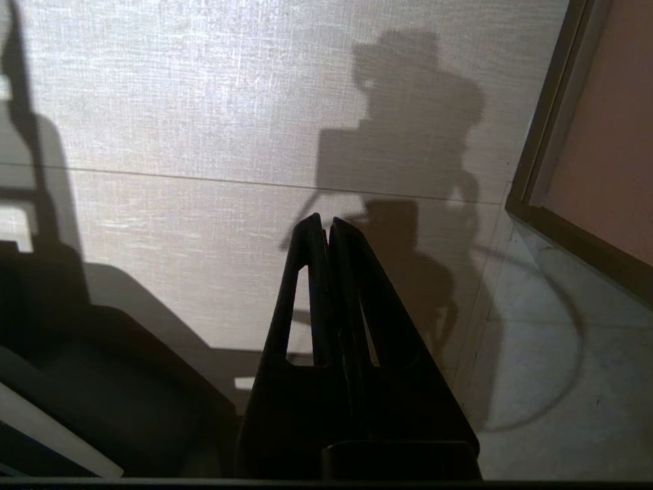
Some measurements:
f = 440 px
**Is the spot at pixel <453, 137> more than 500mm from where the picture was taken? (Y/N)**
N

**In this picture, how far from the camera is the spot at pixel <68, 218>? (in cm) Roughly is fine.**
43cm

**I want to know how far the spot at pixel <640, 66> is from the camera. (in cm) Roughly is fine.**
31cm

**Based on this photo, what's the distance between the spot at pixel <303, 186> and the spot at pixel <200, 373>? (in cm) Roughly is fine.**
25cm

